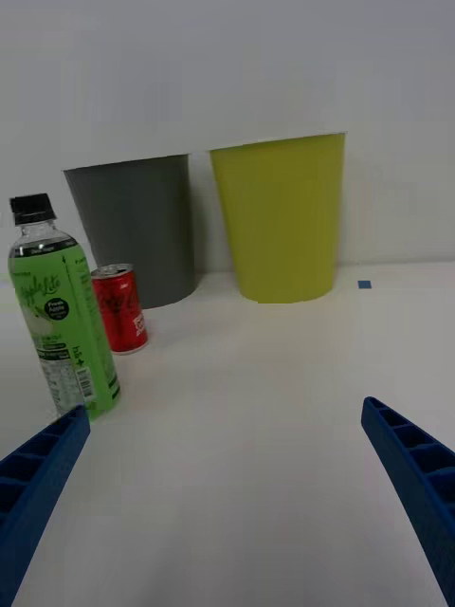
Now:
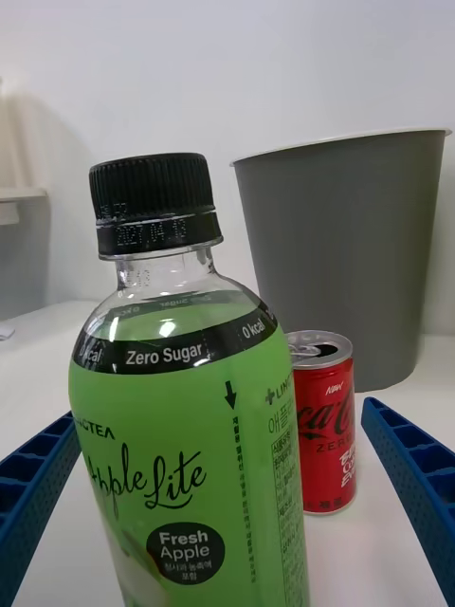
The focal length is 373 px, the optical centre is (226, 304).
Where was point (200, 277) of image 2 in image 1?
[50, 230]
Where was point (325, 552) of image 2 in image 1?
[130, 362]
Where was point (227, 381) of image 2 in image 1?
[62, 256]
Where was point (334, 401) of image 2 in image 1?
[125, 292]
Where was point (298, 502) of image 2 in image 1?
[94, 300]
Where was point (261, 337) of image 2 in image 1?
[72, 245]
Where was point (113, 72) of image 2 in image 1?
out of view
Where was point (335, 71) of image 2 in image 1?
[125, 107]
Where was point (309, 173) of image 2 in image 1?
[107, 180]
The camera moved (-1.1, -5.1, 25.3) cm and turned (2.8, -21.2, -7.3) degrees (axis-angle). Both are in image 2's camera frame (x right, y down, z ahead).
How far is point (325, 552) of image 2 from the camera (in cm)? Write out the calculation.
Match in image 1: (130, 362)
Lens distortion: small
Corrected for the turn = (130, 362) rotated by (-2.8, 21.2, 7.3) degrees = (262, 375)
Disparity in y = 375 − 552 = -177 px
Pixels from centre = 375 − 304 = 71 px
Depth = (focal length × move down − pixels from centre × move ahead) / disparity = (373 × (-5.1) − 71 × 25.3) / (-177) = (-1902.3 − 1796.3) / (-177) = -3698.6 / (-177) = 20.9 cm
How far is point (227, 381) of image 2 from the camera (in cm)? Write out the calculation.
Match in image 1: (62, 256)
Lens distortion: small
Corrected for the turn = (62, 256) rotated by (-2.8, 21.2, 7.3) degrees = (215, 267)
Disparity in y = 267 − 381 = -114 px
Pixels from centre = 267 − 304 = -37 px
Depth = (focal length × move down − pixels from centre × move ahead) / disparity = (373 × (-5.1) − (-37) × 25.3) / (-114) = (-1902.3 − (-936.1)) / (-114) = -966.2 / (-114) = 8.5 cm
